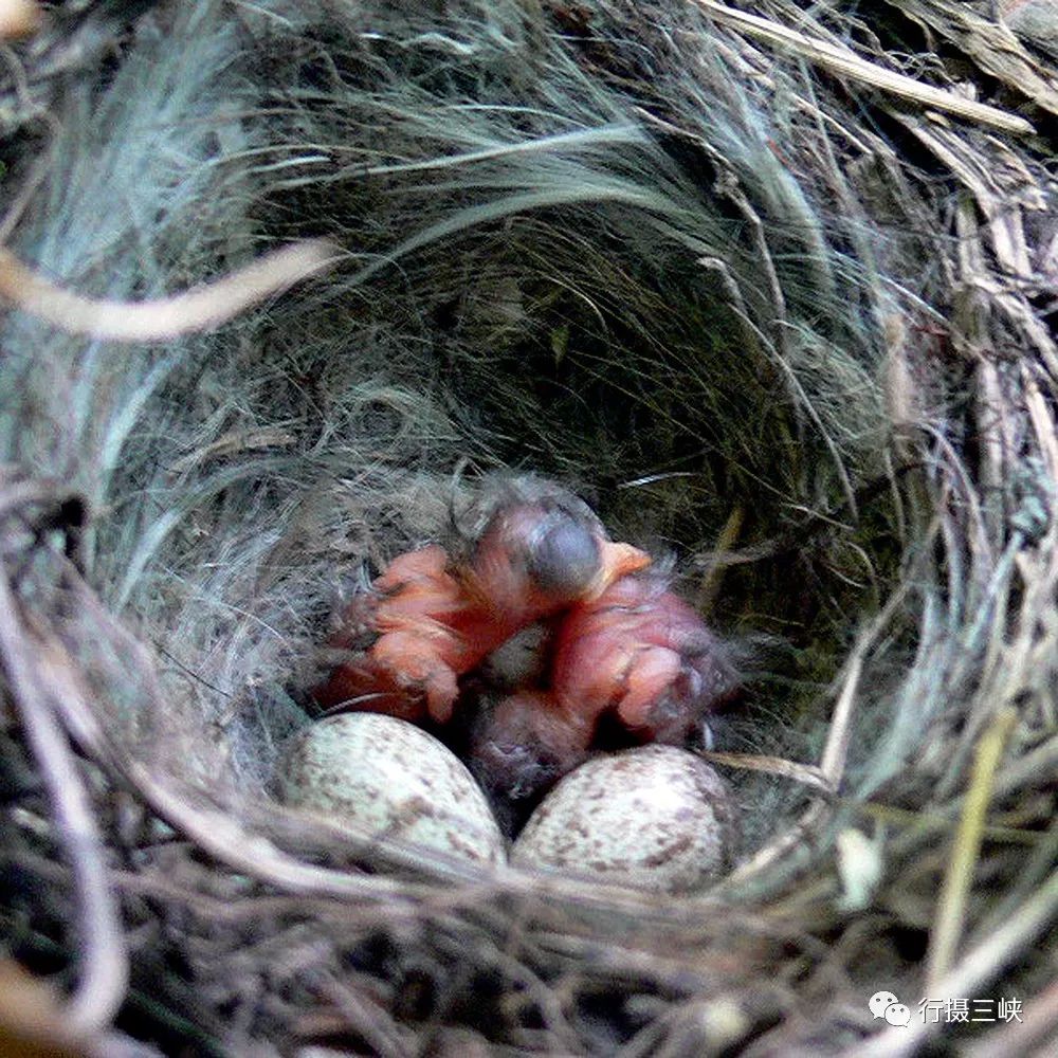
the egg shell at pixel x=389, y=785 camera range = 17.7 cm.
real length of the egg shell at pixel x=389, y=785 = 2.0 cm.
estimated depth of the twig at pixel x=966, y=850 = 14.7 cm.
